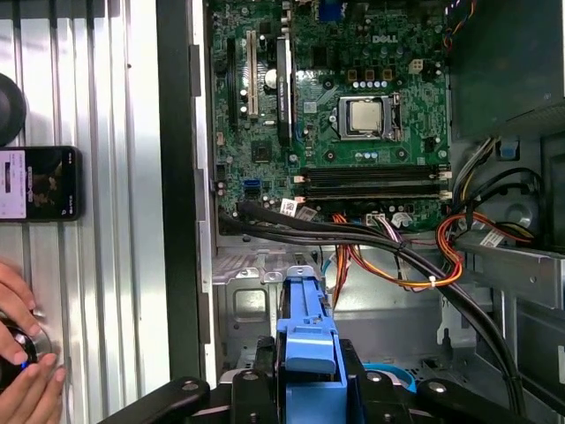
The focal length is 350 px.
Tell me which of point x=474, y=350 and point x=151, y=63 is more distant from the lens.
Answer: point x=151, y=63
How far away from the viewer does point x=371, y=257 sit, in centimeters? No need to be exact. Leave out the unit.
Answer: 38
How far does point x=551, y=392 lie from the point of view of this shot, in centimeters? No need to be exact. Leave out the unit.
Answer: 25
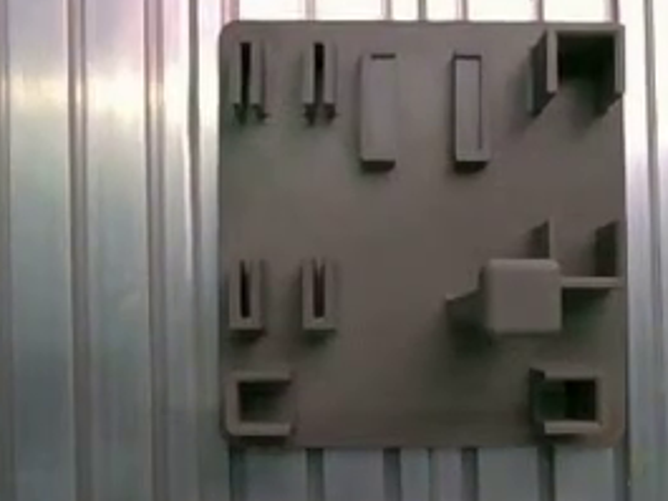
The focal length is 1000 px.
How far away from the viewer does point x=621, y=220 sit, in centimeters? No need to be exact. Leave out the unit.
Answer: 48
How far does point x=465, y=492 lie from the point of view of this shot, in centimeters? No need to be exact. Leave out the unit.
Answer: 50
